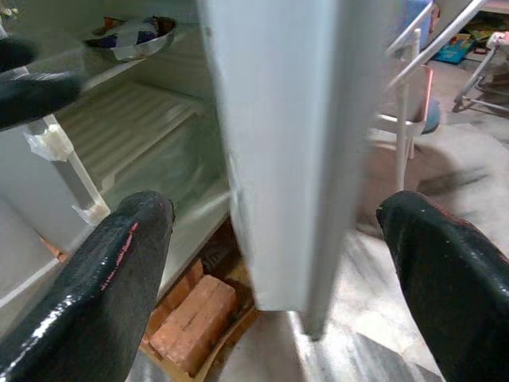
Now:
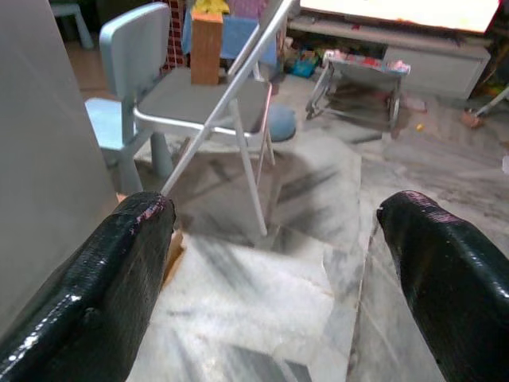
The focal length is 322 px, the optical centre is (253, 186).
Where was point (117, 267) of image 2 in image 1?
on the gripper
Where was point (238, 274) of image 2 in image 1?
[368, 265]
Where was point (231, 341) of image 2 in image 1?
[359, 329]
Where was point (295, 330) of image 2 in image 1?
hidden
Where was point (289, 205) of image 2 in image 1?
hidden
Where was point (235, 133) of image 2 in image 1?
[396, 120]
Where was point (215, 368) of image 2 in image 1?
[341, 352]
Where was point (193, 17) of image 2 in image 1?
out of view
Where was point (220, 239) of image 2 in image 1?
[351, 227]
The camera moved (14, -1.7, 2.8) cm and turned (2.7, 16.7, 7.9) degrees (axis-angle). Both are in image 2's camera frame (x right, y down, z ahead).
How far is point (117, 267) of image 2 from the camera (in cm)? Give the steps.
Match in image 1: it moves with the camera, so can't triangulate
Depth by eye ≈ 6.2 cm
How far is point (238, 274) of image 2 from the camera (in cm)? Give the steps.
Match in image 1: (368, 265)
Lens distortion: small
With the camera's turn undone = (368, 265) rotated by (-2.7, -16.7, -7.9) degrees = (281, 266)
Shift in x = 281 − 238 = 43 px
Pixels from centre = 281 − 253 = 28 px
Depth = (focal length × move right − pixels from centre × move ahead) / shift = (322 × 14 − 28 × 2.8) / 43 = (4508 − 78.4) / 43 = 4429.6 / 43 = 103.0 cm
